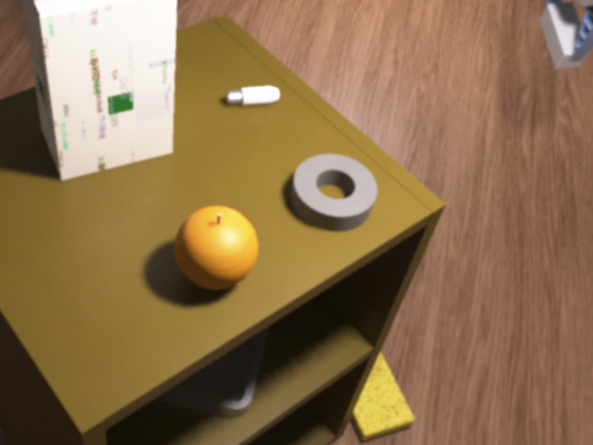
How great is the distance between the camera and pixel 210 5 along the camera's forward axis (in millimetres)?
1540

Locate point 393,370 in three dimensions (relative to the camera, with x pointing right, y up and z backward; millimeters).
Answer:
(131, -202, -1066)

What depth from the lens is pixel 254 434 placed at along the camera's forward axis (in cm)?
73.2

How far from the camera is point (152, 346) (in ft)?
1.713

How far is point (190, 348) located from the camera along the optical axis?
1.724ft

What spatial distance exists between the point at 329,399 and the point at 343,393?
39mm

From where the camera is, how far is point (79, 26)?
1.649 feet

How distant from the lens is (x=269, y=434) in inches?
37.87

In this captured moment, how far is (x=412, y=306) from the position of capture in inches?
44.83

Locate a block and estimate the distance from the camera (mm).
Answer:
(562, 34), 987 mm

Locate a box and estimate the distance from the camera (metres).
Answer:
(102, 56), 0.530 metres

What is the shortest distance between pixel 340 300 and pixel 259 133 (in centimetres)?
23.0

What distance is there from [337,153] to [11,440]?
1.774 ft

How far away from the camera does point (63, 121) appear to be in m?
0.557

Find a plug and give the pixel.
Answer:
[253, 96]

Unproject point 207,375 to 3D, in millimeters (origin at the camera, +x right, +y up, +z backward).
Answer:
(-88, -150, -754)

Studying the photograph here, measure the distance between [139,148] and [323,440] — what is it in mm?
510
